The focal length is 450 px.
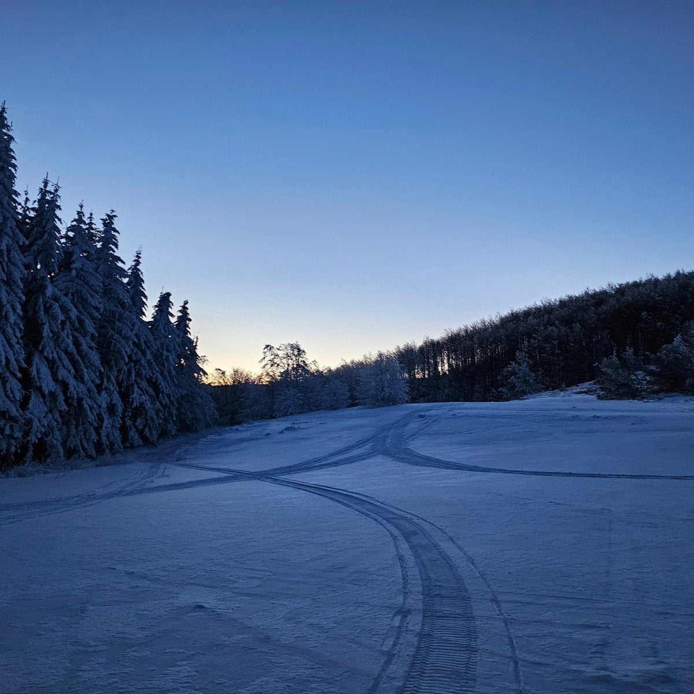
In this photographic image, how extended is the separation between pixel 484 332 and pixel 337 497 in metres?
67.6

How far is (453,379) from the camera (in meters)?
67.8

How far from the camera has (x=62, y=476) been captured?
55.5 feet

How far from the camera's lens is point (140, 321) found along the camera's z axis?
2809cm

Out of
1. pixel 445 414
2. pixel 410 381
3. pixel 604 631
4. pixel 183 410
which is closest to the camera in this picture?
pixel 604 631

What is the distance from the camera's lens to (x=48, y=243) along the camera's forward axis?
66.7 ft

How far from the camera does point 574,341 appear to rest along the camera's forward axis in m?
54.1

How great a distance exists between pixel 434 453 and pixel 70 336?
16960mm

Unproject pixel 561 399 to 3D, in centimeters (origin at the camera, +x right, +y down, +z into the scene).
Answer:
(1332, 325, 2789)

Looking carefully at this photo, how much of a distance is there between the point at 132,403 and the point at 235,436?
6102 millimetres

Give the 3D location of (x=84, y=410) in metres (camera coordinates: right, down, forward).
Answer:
(-12.08, 2.91, 20.67)

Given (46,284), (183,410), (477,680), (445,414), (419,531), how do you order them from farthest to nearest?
(183,410), (445,414), (46,284), (419,531), (477,680)

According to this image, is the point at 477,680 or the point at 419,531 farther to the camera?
the point at 419,531

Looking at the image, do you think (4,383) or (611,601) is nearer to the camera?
(611,601)

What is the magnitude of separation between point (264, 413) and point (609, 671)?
49.7m

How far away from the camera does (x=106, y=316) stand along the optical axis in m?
25.4

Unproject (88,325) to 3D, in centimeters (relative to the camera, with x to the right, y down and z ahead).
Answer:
(-1239, -104, 2158)

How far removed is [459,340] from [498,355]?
12.8 meters

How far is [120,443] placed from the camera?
23.4 metres

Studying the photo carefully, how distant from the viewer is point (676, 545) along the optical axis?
231 inches

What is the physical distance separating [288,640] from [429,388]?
2624 inches

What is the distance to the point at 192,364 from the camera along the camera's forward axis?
37438 mm
